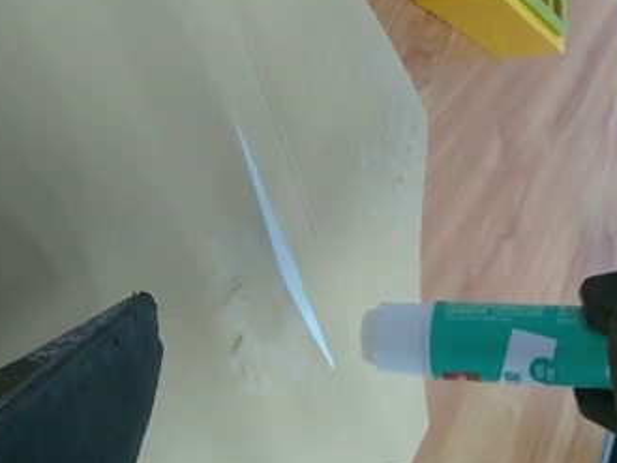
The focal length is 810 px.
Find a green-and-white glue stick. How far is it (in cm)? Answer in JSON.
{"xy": [451, 342], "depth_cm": 19.1}
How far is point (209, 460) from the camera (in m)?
0.193
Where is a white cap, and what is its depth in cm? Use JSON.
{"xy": [396, 327], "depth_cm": 19.6}
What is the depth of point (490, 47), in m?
0.361
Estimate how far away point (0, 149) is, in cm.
14.3
